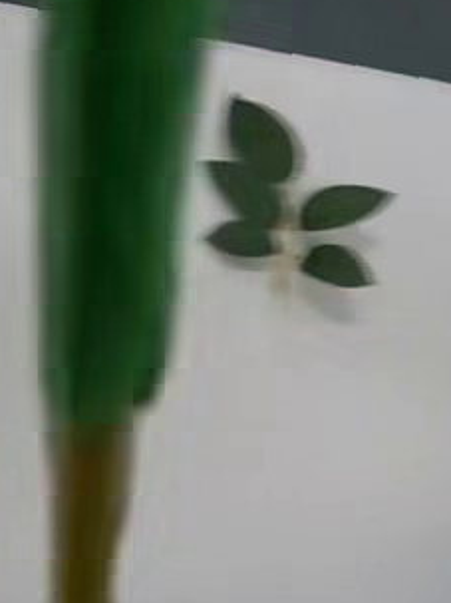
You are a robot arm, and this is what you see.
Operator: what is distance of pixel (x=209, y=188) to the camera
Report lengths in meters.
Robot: 0.478 meters
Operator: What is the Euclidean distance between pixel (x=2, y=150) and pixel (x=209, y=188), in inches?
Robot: 5.0 inches
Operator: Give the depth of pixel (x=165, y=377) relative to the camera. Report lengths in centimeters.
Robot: 41.0 centimeters
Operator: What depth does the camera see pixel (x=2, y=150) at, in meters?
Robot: 0.420 meters
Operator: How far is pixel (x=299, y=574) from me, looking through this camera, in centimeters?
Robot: 40.0 centimeters
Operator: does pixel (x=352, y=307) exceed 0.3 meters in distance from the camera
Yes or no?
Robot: yes
